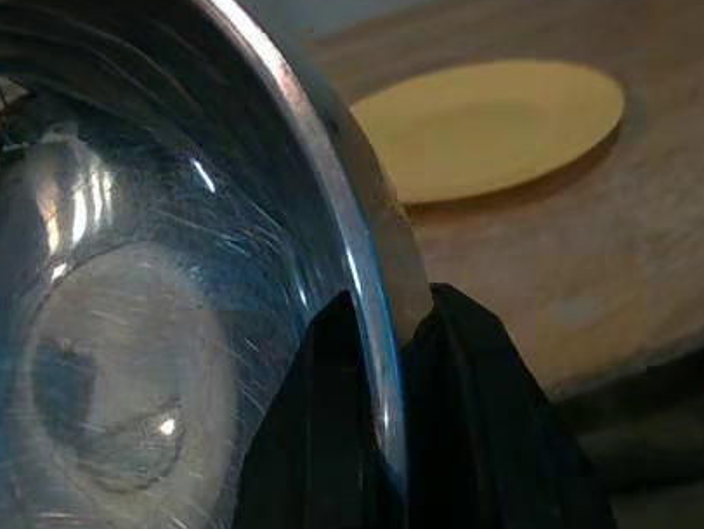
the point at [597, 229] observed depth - 12.8 inches
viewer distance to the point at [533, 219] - 13.8 inches
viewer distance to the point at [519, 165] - 15.5 inches
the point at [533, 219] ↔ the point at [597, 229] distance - 1.3 inches
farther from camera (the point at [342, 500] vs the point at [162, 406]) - The point at [162, 406]
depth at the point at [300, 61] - 3.5 inches
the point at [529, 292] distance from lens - 12.0 inches
